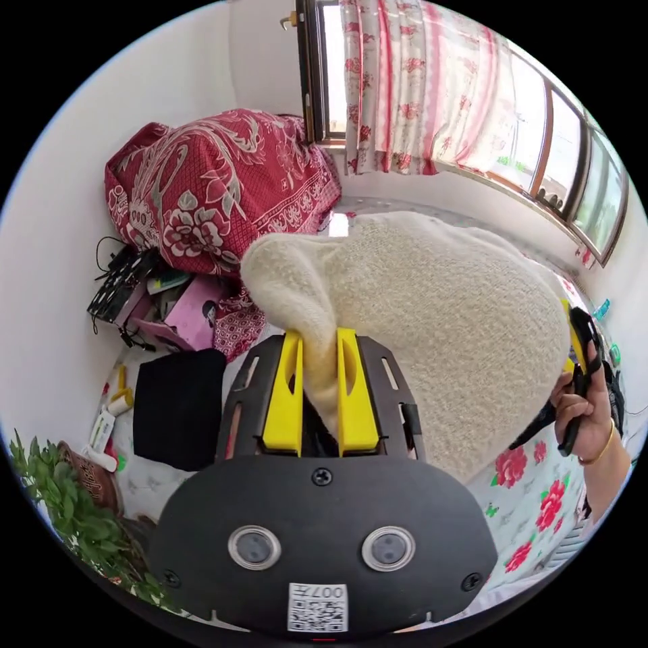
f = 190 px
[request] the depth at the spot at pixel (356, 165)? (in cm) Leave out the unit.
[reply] 100
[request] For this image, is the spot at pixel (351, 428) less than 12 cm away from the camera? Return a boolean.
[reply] True
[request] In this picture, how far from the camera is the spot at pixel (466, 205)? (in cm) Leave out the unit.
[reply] 109
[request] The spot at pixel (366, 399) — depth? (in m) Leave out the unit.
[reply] 0.08
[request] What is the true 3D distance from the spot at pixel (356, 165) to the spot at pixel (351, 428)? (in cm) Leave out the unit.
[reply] 151
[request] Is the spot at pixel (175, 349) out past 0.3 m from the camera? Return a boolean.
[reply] True
